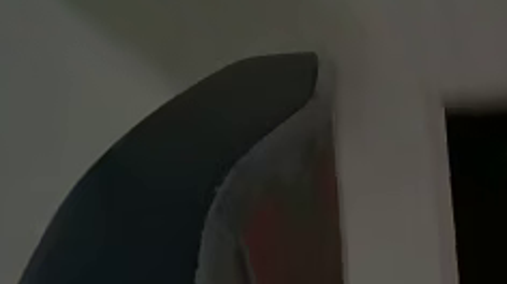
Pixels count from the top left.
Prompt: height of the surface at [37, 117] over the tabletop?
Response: about 0.0 centimeters

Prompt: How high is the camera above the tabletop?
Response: about 24.0 centimeters

